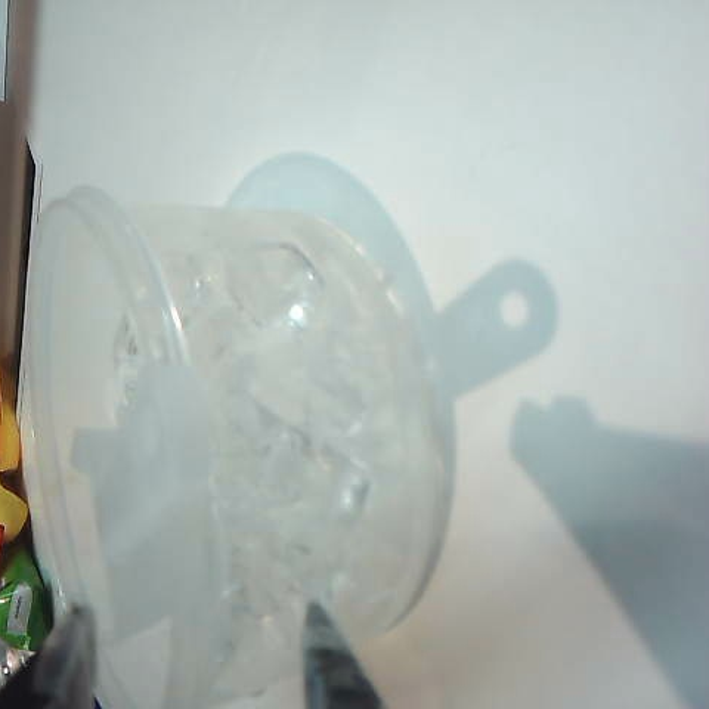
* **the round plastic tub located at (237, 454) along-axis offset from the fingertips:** 5.4 cm.
